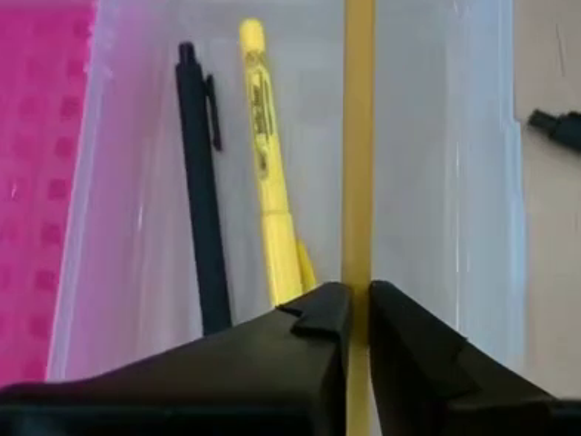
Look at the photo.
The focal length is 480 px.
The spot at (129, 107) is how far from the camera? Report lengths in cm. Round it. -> 17 centimetres.
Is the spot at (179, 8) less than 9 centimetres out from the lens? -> No.
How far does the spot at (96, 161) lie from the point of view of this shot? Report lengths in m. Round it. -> 0.15 metres.
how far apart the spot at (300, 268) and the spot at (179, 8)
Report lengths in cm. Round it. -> 11 centimetres.
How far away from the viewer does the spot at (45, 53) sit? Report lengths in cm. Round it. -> 20 centimetres.
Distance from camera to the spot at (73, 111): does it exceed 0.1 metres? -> Yes.
